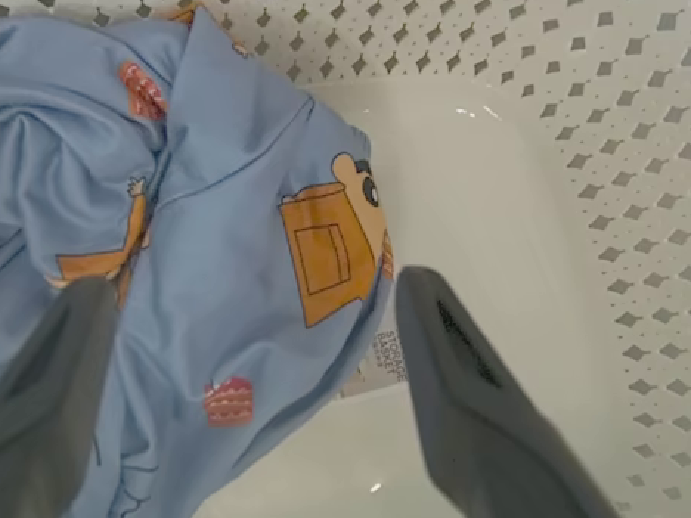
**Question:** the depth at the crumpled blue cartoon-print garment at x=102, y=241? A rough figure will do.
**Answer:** That's 0.18 m.

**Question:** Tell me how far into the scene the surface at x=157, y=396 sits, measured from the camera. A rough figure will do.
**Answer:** Its depth is about 0.19 m.

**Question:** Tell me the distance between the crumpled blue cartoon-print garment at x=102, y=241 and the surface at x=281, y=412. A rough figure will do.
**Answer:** Straight line: 0.07 m.

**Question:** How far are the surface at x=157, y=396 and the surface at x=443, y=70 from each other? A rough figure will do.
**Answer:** I get 0.14 m.

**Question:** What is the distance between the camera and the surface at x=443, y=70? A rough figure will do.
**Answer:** Approximately 0.24 m.

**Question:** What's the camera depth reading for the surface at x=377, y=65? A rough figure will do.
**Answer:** Roughly 0.23 m.

